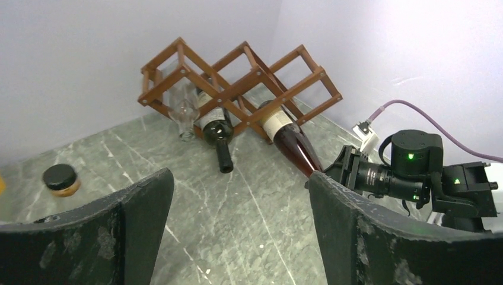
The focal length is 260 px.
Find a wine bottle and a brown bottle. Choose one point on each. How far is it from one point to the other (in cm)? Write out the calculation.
Wine bottle: at (217, 127), depth ≈ 58.2 cm
Brown bottle: at (285, 133), depth ≈ 60.1 cm
Gap across the image ≈ 15.8 cm
Depth gap = 60.1 − 58.2 = 1.9 cm
Total distance = √(gap across the image² + depth gap²) = √(15.8² + 1.9²) = 15.9 cm
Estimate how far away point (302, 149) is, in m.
0.57
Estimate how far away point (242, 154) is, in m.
0.68
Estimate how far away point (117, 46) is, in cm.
56.6
